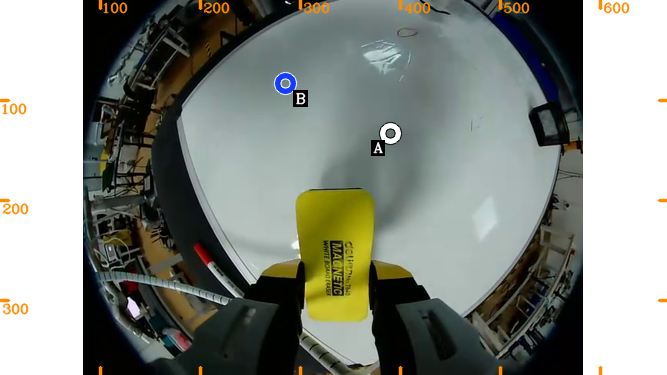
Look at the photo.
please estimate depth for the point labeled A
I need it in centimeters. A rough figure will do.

15

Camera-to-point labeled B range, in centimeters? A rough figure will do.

15

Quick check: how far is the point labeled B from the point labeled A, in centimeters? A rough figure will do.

13

